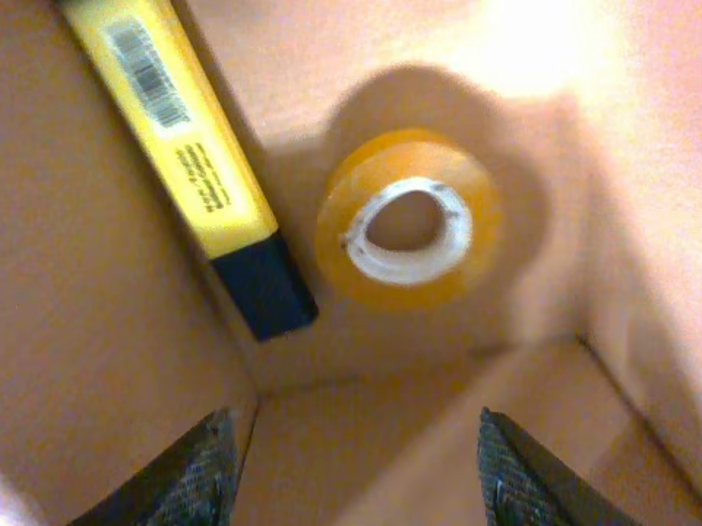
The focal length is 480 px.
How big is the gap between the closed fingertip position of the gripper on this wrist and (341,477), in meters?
0.067

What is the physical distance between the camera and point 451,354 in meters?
0.188

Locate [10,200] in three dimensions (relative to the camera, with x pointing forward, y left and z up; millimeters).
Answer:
(95, 68, 12)

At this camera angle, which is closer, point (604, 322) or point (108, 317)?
point (108, 317)

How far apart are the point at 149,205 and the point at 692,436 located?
0.161 metres

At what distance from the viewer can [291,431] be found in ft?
0.570

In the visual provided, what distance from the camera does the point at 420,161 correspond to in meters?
0.140

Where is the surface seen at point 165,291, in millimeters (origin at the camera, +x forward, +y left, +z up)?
(145, 56, -9)

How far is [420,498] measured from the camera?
0.139 m

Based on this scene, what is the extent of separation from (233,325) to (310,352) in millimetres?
32

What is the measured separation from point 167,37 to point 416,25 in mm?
69

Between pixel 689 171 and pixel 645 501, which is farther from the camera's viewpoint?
pixel 645 501

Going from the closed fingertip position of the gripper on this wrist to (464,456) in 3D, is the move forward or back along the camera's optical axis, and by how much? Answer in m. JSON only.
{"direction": "forward", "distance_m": 0.054}

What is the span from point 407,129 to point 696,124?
79 millimetres

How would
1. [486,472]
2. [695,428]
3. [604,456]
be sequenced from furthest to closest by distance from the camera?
[604,456] → [695,428] → [486,472]

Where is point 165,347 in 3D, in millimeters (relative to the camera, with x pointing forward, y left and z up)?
(138, 54, -24)

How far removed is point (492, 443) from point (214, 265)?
103 mm

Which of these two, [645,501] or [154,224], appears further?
[154,224]

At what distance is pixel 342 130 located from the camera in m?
0.151

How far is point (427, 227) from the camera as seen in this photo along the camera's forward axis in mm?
158

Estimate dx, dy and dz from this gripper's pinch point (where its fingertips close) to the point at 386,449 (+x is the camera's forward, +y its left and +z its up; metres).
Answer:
(0.063, -0.010, -0.028)

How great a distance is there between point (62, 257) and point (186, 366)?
5.4 cm

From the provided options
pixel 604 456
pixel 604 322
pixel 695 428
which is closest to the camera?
pixel 695 428

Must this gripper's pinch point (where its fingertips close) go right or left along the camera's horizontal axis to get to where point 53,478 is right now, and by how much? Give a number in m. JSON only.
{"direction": "left", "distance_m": 0.058}

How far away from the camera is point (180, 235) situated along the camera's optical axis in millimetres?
161

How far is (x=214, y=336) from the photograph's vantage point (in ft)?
0.555

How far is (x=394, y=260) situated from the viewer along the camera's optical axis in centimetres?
16.0
